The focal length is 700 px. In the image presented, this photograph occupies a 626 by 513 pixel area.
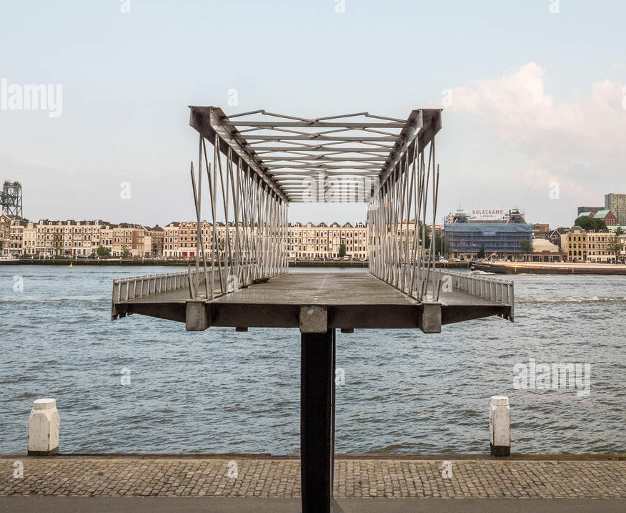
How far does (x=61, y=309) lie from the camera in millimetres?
78048

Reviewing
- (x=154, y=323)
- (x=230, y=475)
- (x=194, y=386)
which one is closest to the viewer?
(x=230, y=475)

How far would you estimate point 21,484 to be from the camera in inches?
520

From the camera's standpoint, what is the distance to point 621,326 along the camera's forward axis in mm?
62818

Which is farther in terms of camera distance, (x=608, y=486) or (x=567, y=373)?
(x=567, y=373)

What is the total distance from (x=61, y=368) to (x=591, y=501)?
3536 cm

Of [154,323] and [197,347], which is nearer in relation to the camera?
[197,347]

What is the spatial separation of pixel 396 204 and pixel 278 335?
47155 millimetres

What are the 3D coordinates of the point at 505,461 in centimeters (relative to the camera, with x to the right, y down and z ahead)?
(402, 428, 1473)

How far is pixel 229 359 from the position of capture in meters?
45.1

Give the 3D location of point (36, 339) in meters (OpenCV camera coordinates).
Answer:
(-20.77, 6.21, 54.17)

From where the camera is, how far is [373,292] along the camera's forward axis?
40.9ft

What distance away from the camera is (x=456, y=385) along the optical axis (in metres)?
35.3

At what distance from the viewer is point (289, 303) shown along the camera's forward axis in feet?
28.2

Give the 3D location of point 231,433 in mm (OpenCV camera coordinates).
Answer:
(-2918, 6313, 25649)

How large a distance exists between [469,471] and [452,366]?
92.1 ft

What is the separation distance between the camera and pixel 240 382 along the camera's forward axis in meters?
36.4

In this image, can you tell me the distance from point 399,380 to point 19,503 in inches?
1044

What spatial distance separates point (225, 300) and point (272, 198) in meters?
10.6

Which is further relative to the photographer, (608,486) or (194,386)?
(194,386)

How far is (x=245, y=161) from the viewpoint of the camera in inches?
564

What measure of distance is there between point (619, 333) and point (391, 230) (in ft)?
157

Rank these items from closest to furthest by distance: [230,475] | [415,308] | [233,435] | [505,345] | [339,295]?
1. [415,308]
2. [339,295]
3. [230,475]
4. [233,435]
5. [505,345]
